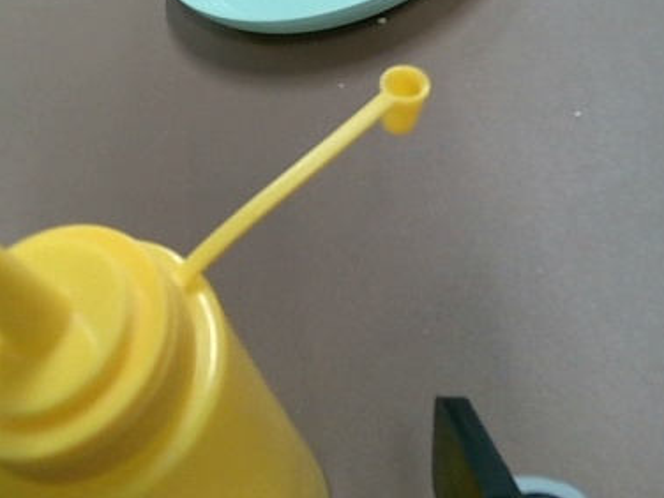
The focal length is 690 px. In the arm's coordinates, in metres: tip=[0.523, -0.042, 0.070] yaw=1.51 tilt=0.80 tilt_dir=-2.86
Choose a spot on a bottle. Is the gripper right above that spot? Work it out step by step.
Bottle: pixel (131, 415)
Going straight down, the gripper lands at: (239, 410)
Error right in the image ≈ 0.015 m (as if seen from straight overhead; perspective puts the point's pixel left of the landing spot)
Error up in the image ≈ -0.022 m
Image right, in the arm's axes = (cos(yaw), sin(yaw)) = (cos(1.51), sin(1.51)) = (0.061, 0.998)
Image up, in the arm's axes = (-sin(yaw), cos(yaw)) = (-0.998, 0.061)
Move = error right · image right + error up · image up = 0.015 · (0.061, 0.998) + (-0.022) · (-0.998, 0.061) = (0.023, 0.014) m
Target = tip + move = (0.523, -0.042) + (0.023, 0.014) = (0.546, -0.028) m
Length of the move = √(0.023² + 0.014²) = 0.027 m
Lined up (within 0.02 m)? 0.027 ≥ 0.02, so no
